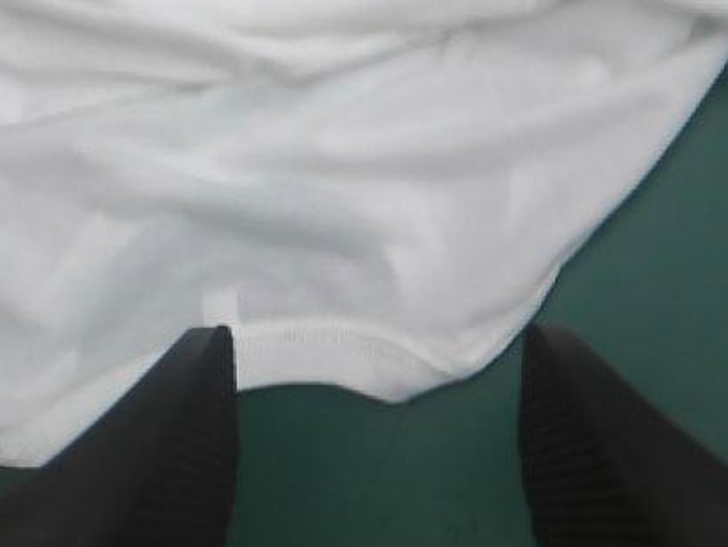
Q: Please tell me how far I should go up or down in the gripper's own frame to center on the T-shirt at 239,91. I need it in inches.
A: 1.4 down
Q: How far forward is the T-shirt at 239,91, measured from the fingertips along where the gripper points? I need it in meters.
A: 0.268
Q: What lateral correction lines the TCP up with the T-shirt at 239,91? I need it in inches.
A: 2.2 left
